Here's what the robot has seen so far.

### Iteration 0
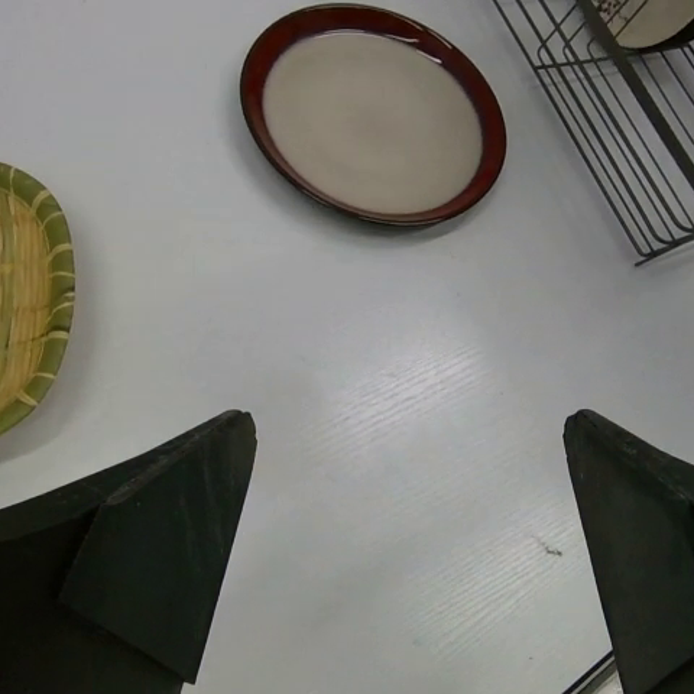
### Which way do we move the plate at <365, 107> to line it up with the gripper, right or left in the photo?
Right.

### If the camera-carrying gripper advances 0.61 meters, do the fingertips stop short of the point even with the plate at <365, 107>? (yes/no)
No.


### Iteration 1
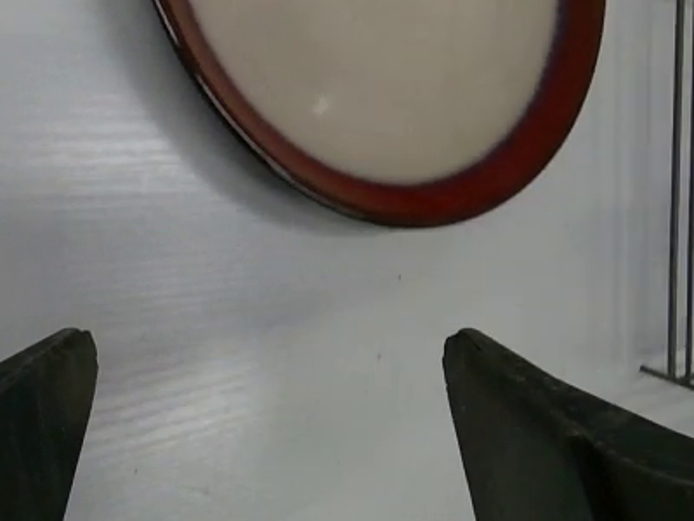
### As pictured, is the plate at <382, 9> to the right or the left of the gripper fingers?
Right.

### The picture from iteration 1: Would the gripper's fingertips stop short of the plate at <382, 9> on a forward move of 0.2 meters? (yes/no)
No.

